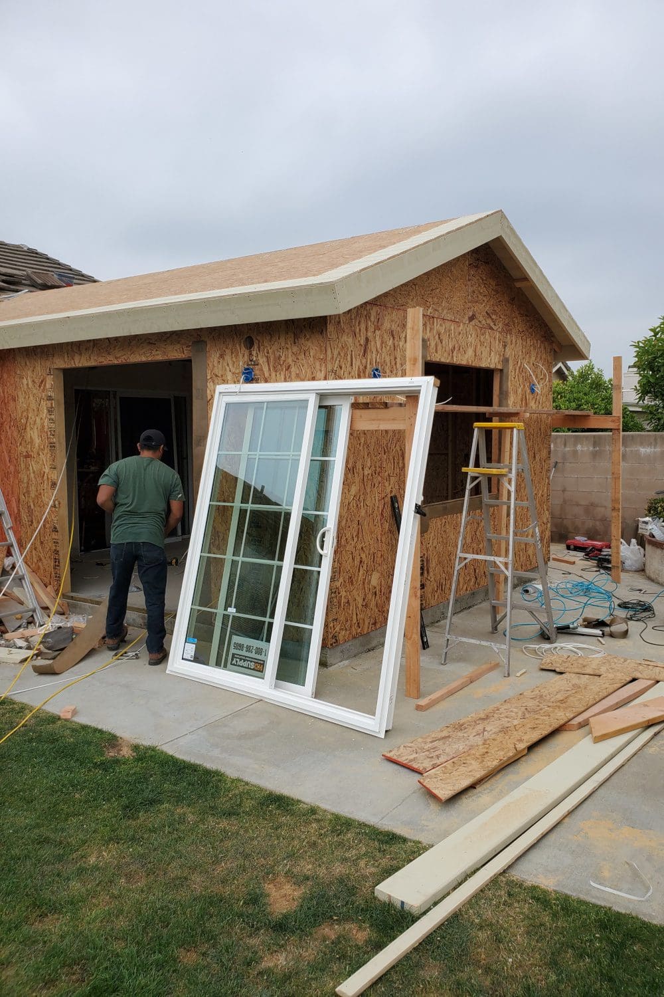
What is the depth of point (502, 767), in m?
4.27
